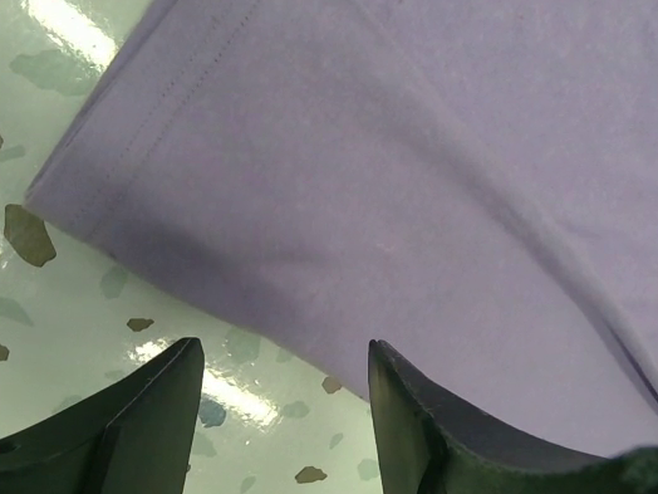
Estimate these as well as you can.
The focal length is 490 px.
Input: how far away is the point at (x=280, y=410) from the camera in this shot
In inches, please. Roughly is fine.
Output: Around 8 inches.
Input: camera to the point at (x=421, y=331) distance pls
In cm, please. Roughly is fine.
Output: Roughly 22 centimeters from the viewpoint.
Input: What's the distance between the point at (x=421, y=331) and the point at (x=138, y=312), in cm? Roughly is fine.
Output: Somewhere around 12 centimeters.
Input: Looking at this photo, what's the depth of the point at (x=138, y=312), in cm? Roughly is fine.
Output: 17 centimeters from the camera.
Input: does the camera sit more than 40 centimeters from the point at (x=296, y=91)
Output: nope
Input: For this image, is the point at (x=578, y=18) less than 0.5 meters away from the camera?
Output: yep
